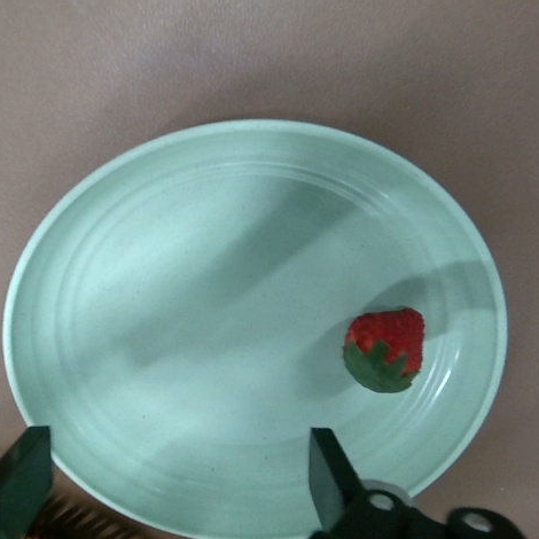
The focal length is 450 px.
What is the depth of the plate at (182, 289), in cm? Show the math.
Real size ≈ 19.1 cm
Opposite edges: (2, 330), (506, 330)
Size in the image = 506 - 2 = 504 px
Depth = focal length · real size / size in the image = 450 · 19.1 / 504 = 17.1 cm
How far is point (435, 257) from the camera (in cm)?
16.9
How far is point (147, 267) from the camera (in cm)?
18.5
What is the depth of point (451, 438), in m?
0.19
